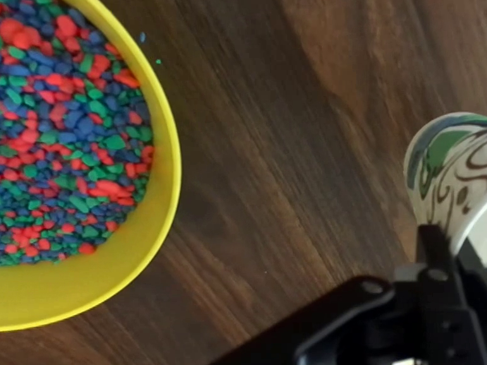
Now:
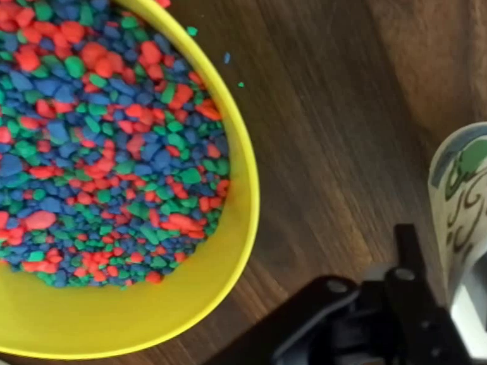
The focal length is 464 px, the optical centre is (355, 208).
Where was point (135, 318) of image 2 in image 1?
[71, 287]
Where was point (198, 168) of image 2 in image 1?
[121, 135]
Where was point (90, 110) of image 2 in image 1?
[11, 82]
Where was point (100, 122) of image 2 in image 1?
[21, 93]
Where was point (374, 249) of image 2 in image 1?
[300, 212]
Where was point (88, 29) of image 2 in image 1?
[4, 6]
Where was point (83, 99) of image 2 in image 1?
[3, 72]
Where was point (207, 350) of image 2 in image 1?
[149, 329]
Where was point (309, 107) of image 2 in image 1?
[225, 80]
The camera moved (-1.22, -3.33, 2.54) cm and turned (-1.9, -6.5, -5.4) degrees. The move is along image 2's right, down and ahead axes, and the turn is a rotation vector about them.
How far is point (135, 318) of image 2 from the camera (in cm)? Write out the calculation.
Same point in image 1: (71, 287)
Lens distortion: small
Corrected for the turn = (71, 287) rotated by (1.9, 6.5, 5.4) degrees = (135, 244)
Parallax in y = 244 - 318 = -74 px
Pixels from centre = 244 - 208 = 36 px
Depth = (focal length * move down - pixels from centre * move ahead) / parallax = (464 * (-3.33) - 36 * 2.54) / (-74) = (-1545.12 - 91.44) / (-74) = -1636.56 / (-74) = 22.1 cm
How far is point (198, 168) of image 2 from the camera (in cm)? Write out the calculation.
Same point in image 1: (121, 135)
Lens distortion: small
Corrected for the turn = (121, 135) rotated by (1.9, 6.5, 5.4) degrees = (191, 105)
Parallax in y = 105 - 168 = -63 px
Pixels from centre = 105 - 208 = -103 px
Depth = (focal length * move down - pixels from centre * move ahead) / parallax = (464 * (-3.33) - (-103) * 2.54) / (-63) = (-1545.12 - (-261.62)) / (-63) = -1283.5 / (-63) = 20.4 cm
